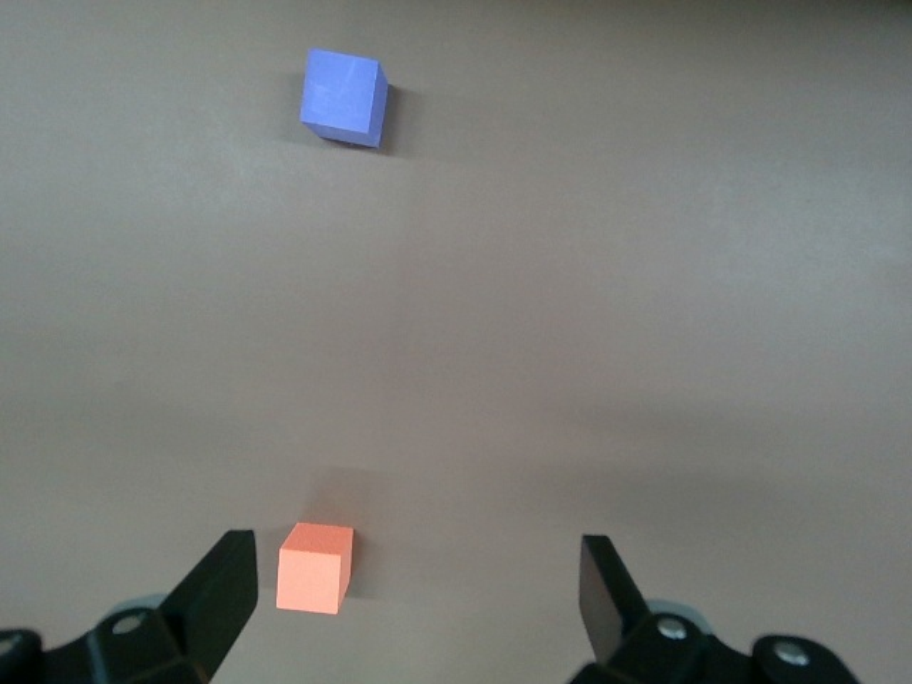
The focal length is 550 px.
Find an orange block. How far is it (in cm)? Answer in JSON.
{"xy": [315, 569], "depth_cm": 53.0}
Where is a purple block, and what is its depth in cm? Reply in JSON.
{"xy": [342, 96], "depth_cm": 46.1}
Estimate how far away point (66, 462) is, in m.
0.57
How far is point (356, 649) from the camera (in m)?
0.60
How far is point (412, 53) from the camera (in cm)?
51.4
